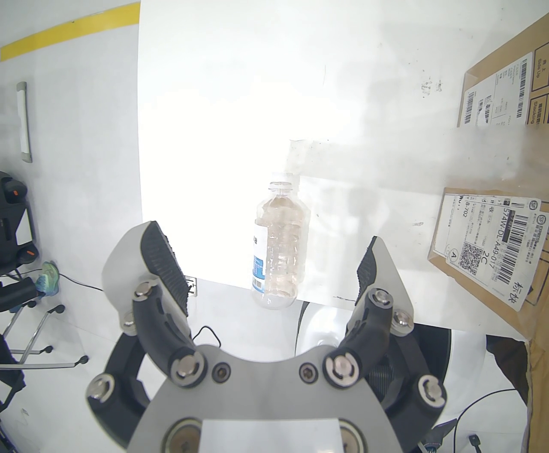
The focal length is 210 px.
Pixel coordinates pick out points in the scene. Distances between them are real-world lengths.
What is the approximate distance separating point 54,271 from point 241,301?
1.36 meters

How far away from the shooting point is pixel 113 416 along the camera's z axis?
5.9cm

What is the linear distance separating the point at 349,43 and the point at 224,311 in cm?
110.1

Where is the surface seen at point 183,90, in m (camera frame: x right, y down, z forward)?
(-0.123, -0.203, 0.292)

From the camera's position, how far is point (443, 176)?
0.24 metres

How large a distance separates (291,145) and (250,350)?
3.643ft

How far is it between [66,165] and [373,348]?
5.268 feet

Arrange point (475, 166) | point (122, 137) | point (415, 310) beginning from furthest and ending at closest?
point (122, 137)
point (415, 310)
point (475, 166)

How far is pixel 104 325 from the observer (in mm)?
1337

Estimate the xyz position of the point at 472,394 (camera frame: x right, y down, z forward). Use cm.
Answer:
(66.4, 53.9, 58.1)

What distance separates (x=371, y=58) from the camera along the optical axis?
9.20 inches

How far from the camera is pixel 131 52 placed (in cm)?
87.5

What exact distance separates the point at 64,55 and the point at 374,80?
156.8cm

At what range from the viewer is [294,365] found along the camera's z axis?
0.06 m

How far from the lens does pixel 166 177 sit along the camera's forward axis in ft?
1.08

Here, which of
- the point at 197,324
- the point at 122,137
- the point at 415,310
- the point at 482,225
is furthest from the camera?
the point at 197,324

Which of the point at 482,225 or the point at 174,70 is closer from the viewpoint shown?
the point at 482,225

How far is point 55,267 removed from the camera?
1.31 m

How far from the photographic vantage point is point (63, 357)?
1.55 m

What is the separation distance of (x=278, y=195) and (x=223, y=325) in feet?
3.41

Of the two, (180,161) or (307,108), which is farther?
(180,161)

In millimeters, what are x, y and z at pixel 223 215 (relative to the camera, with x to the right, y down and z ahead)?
(-69, -21, 323)

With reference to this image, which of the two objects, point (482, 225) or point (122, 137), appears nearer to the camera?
point (482, 225)
